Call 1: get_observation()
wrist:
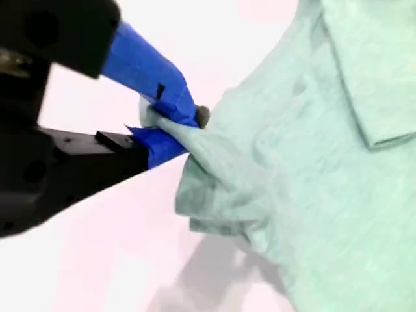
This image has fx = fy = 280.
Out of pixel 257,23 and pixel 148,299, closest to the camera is pixel 148,299.
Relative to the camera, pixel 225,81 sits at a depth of 21 centimeters.
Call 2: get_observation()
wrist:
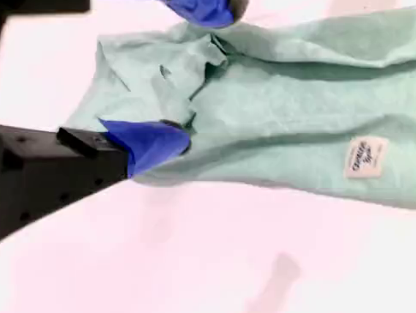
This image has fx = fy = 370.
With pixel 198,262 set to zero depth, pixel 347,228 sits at -4 centimeters.
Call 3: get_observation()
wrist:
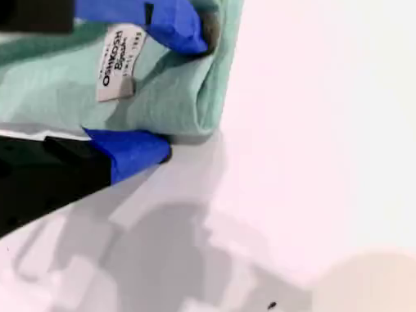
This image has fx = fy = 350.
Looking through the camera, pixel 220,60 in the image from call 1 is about 22 centimeters away.
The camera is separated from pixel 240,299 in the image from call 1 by 14 centimeters.
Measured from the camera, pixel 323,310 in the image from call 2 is 17 centimeters away.
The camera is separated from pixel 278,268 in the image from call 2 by 19 centimeters.
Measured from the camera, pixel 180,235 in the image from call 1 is 18 centimeters away.
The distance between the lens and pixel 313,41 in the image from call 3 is 9 centimeters.
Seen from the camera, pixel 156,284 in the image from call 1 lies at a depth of 17 centimeters.
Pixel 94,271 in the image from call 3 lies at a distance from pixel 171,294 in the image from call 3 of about 3 centimeters.
